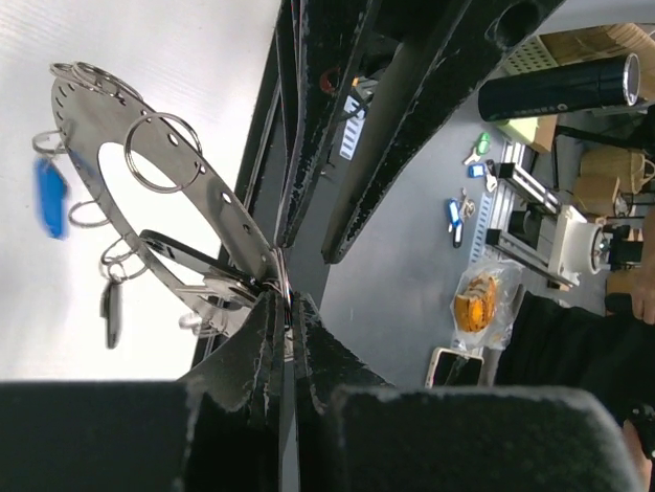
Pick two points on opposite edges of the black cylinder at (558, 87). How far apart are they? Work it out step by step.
Physical size ≈ 6.7 cm
Edge pixels: (555, 68), (563, 112)
Size in the image = √((563 − 555)² + (112 − 68)²) = 45 px
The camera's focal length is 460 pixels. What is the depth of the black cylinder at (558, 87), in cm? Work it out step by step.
Distance from the camera = focal length × physical size / size in the image = 460 × 6.7 / 45 = 68.5 cm
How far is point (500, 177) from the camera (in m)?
0.821
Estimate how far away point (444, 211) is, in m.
0.717
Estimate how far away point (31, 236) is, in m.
0.341
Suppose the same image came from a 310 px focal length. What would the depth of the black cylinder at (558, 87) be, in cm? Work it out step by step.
Distance from the camera = focal length × physical size / size in the image = 310 × 6.7 / 45 = 46.2 cm
